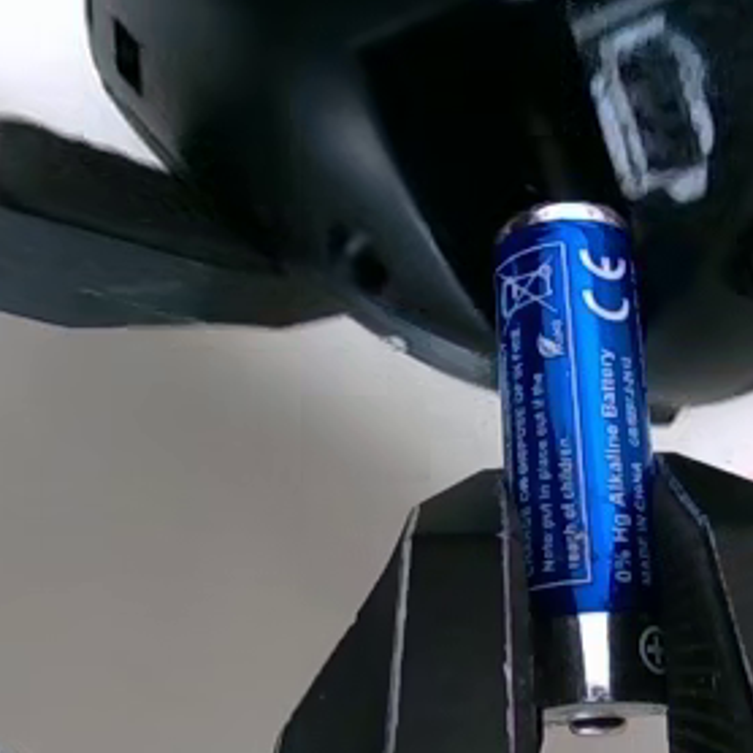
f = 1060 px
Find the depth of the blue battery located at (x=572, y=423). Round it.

9 centimetres

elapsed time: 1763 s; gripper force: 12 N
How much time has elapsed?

The elapsed time is 1763 s.

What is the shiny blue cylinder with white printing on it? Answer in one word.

Battery

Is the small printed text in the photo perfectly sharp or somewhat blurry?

Somewhat blurry

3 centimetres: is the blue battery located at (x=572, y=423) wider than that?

no

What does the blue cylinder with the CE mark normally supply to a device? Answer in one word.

Power

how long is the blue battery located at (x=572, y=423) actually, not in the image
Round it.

5 centimetres

